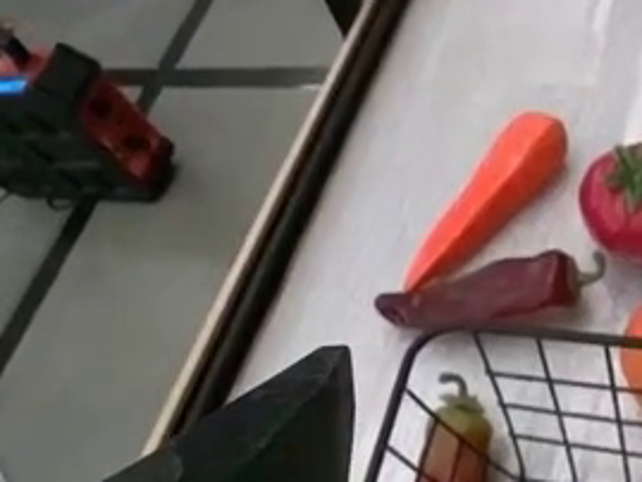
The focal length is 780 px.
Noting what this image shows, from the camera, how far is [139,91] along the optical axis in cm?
227.2

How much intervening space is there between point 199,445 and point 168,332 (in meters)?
1.692

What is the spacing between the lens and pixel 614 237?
0.405m

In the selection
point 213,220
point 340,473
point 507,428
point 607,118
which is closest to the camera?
point 340,473

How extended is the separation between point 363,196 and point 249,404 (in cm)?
47.6

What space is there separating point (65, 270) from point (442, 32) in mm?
1556

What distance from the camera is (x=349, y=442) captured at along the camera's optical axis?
0.101m

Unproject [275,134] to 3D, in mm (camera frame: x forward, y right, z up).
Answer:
(1927, -100, 257)

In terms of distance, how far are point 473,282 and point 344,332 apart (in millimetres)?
100

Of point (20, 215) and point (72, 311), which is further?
point (20, 215)

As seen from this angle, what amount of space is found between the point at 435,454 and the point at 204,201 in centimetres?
156.4

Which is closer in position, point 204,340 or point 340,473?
point 340,473

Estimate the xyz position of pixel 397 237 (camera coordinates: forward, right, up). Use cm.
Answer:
(52.6, 5.3, 0.2)

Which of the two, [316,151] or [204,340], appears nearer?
[204,340]

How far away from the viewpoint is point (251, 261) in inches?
21.97

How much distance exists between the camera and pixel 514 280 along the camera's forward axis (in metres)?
0.427

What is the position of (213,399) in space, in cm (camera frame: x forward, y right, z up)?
(51.1, -6.5, -10.1)

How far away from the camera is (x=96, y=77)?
1803 mm

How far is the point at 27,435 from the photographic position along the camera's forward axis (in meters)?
1.755

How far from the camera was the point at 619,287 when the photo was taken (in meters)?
0.432

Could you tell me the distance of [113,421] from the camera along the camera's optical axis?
5.476 ft

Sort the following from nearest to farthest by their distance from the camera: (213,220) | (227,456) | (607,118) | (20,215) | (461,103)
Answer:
(227,456), (607,118), (461,103), (213,220), (20,215)

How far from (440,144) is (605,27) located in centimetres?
15.1
